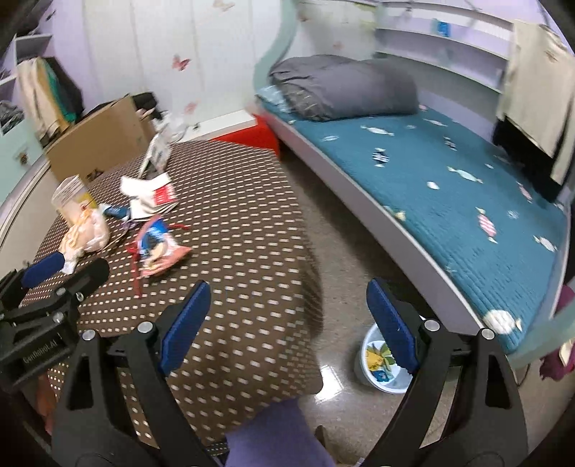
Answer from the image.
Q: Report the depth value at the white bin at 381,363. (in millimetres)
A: 636 mm
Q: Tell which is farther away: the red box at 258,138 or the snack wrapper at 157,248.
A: the red box
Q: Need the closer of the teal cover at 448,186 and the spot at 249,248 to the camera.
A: the spot at 249,248
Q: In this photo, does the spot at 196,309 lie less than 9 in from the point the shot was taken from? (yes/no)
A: yes
